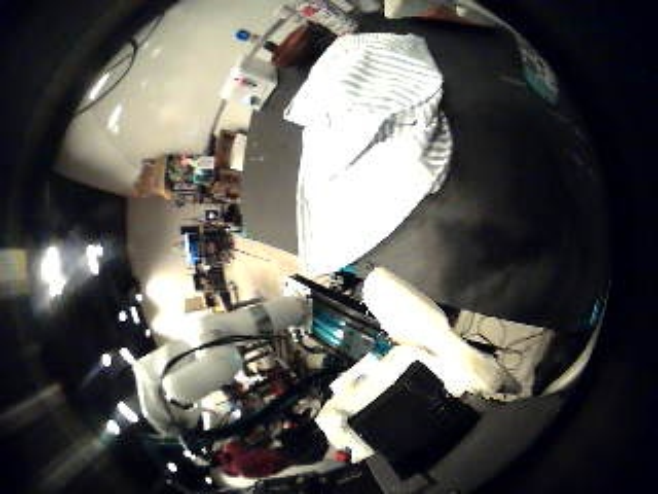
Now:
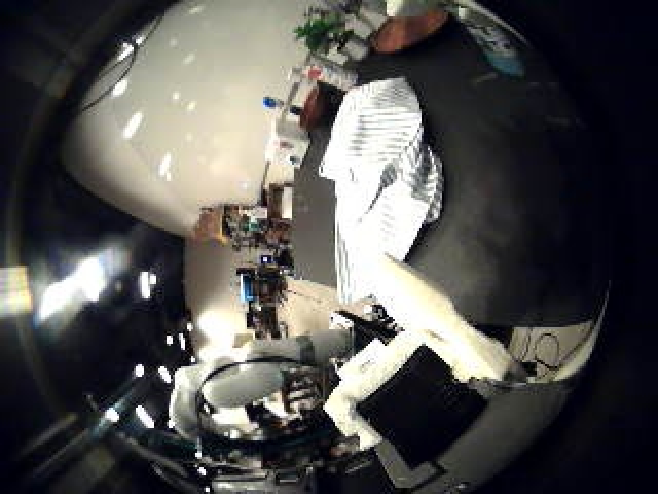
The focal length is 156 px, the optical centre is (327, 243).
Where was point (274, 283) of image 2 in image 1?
[220, 240]
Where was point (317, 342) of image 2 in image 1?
[273, 312]
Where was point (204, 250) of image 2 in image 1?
[145, 208]
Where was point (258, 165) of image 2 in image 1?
[211, 107]
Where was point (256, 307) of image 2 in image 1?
[203, 268]
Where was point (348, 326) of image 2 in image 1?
[305, 293]
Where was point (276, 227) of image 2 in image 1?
[223, 179]
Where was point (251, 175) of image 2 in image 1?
[202, 121]
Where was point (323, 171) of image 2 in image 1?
[290, 114]
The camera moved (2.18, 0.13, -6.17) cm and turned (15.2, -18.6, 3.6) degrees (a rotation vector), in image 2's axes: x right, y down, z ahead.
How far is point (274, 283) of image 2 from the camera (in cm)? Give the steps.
Match in image 1: (220, 240)
Lens distortion: too large to triangulate
Estimated depth ~ 464.2 cm
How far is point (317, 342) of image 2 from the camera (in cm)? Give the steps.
Match in image 1: (273, 312)
Lens distortion: too large to triangulate
Estimated depth ~ 41.5 cm
